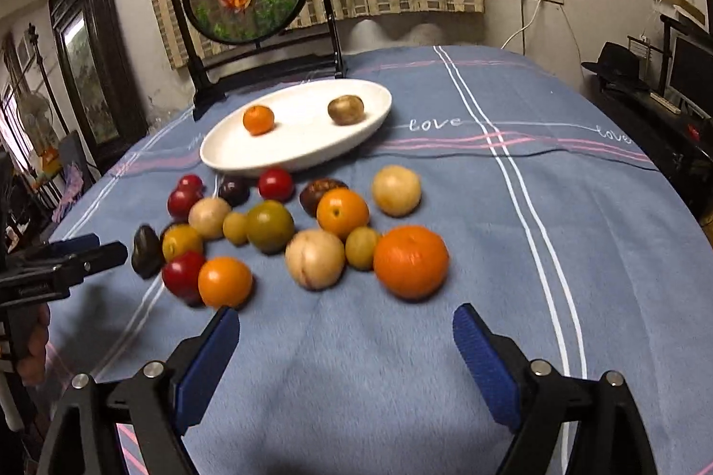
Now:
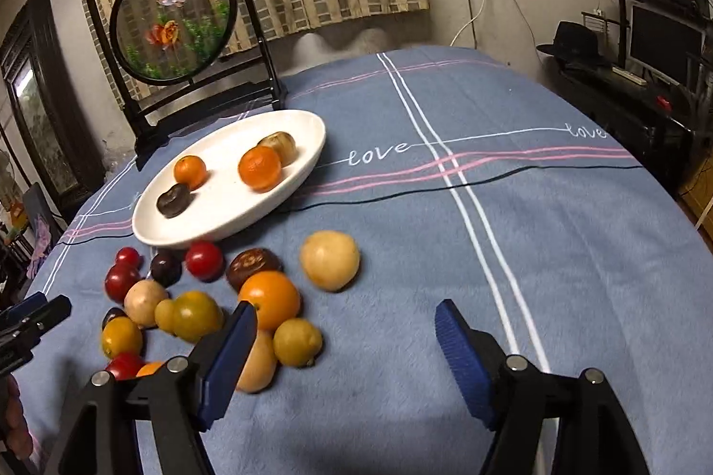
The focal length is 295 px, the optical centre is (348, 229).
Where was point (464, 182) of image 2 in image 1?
[507, 154]
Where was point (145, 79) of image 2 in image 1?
[213, 38]
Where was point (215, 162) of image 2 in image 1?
[282, 116]
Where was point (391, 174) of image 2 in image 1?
[446, 140]
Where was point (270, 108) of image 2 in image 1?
[333, 78]
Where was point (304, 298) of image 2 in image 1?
[372, 218]
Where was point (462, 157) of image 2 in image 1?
[507, 135]
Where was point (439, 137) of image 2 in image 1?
[487, 118]
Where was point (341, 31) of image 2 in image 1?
[399, 22]
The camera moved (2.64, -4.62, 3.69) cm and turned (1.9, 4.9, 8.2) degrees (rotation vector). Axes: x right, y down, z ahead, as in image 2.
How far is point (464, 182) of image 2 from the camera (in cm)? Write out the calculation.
Same point in image 1: (507, 154)
Lens distortion: too large to triangulate
Depth ≈ 23.0 cm
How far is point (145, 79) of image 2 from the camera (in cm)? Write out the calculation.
Same point in image 1: (213, 38)
Lens distortion: too large to triangulate
Depth ≈ 45.5 cm
